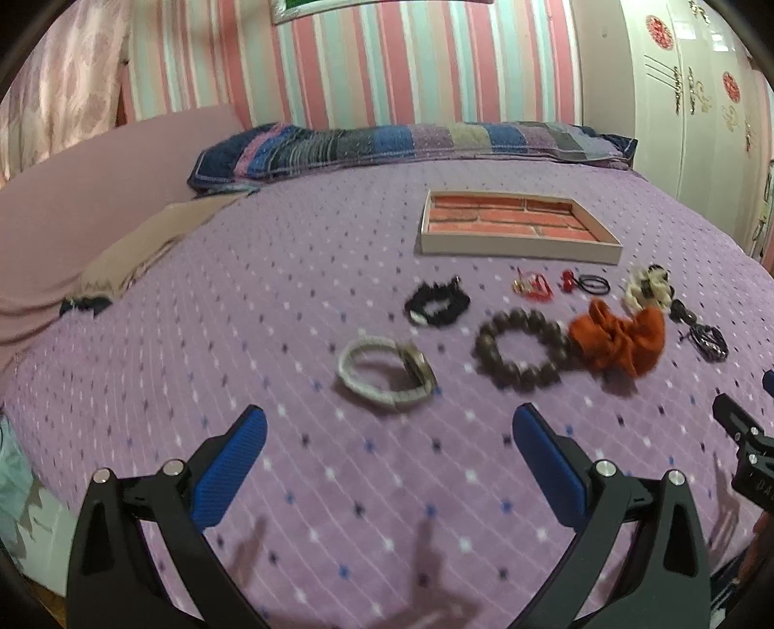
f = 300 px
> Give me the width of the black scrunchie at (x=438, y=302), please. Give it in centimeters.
Roughly 7.5 centimeters.
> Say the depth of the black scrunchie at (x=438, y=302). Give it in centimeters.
Roughly 34.0 centimeters.
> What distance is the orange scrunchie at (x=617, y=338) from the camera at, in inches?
Roughly 8.1 inches.
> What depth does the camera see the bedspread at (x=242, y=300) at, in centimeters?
Roughly 39.5 centimeters.
